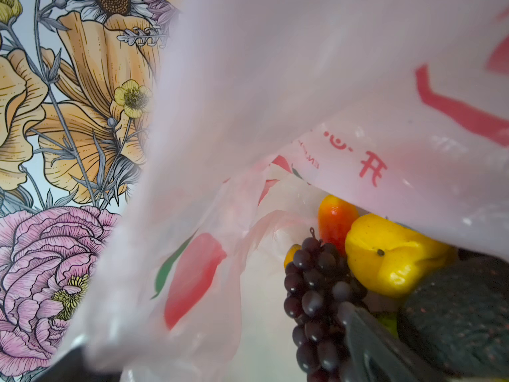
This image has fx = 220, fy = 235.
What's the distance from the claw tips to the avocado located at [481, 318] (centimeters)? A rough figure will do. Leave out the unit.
13
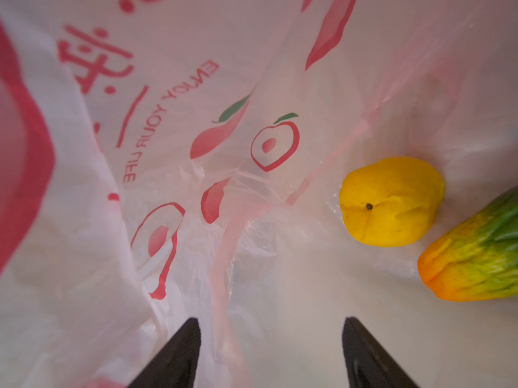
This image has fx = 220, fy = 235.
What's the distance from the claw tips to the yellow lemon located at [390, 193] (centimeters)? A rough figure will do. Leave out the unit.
13
